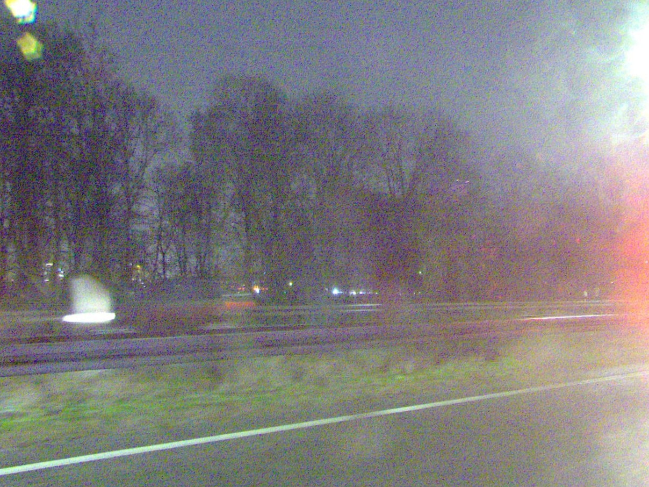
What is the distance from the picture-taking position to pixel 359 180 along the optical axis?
1073 inches

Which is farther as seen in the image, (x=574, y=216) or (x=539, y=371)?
(x=574, y=216)

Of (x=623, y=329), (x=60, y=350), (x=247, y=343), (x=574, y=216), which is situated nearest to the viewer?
(x=60, y=350)

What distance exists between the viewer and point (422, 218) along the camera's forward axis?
92.6 ft

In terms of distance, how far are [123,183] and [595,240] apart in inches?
1986

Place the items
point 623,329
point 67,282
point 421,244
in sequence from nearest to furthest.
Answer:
point 623,329 < point 67,282 < point 421,244

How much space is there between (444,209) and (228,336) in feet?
69.3

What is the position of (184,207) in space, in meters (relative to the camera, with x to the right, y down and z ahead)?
(-6.16, -1.50, 22.91)

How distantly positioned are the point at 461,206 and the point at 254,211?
10.6 m

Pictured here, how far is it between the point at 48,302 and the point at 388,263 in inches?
1468

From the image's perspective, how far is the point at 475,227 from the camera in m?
27.3

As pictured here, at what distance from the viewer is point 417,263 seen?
28.2 meters

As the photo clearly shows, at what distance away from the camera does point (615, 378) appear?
793cm

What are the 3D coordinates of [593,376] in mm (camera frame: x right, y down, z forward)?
(3965, 1892, 8067)

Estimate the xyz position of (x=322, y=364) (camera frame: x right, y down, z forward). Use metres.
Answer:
(-0.03, 1.58, 7.11)

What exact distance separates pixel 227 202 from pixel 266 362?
18.6m

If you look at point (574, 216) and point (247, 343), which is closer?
point (247, 343)

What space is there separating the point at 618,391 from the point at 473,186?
2107 centimetres

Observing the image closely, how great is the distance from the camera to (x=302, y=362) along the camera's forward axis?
280 inches

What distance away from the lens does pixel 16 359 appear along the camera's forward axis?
504 cm

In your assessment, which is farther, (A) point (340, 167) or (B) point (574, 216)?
(B) point (574, 216)

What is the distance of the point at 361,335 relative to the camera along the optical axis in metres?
7.64

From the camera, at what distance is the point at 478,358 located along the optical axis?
28.7 ft
